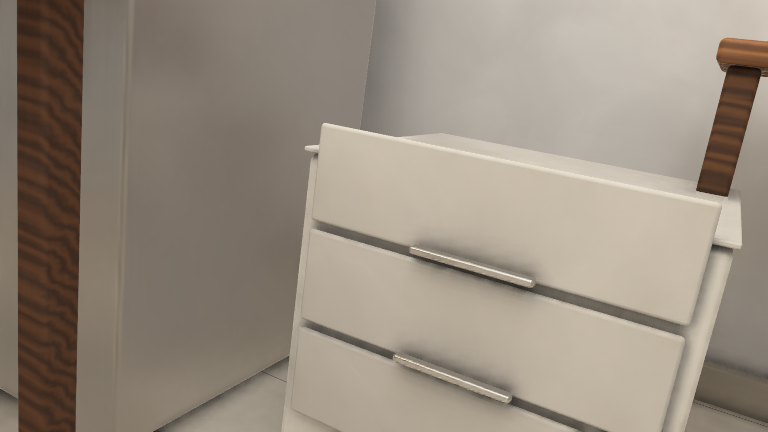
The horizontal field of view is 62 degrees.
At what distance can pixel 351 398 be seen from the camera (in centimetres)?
101.3

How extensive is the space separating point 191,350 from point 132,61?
1.794 feet

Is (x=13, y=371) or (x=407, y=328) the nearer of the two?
(x=407, y=328)

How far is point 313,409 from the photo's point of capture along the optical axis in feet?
3.456

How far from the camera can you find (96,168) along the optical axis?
997mm

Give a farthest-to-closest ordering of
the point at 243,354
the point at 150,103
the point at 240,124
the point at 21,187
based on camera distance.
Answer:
the point at 243,354, the point at 240,124, the point at 150,103, the point at 21,187

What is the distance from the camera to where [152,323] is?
1.097 m

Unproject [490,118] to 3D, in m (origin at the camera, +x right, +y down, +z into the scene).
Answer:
(0.297, -0.272, 1.788)

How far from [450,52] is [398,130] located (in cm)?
27.7

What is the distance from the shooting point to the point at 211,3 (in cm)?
104.5

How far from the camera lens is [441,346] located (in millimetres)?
921

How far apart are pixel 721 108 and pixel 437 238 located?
1.796 feet

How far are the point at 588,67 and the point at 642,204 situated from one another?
0.979 meters

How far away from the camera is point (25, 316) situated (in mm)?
741

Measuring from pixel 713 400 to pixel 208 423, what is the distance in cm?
119.9

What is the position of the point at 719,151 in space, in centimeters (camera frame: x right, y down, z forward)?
(55.8, -10.7, 106.6)

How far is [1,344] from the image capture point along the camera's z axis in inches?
47.27

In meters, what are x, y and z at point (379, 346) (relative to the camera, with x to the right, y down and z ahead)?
(-0.007, 0.198, 0.974)

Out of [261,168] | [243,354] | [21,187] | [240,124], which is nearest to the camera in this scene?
[21,187]

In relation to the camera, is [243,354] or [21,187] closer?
[21,187]

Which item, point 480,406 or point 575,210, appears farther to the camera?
point 480,406

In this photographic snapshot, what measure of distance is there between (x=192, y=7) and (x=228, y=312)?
583mm

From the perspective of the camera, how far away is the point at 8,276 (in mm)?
1156
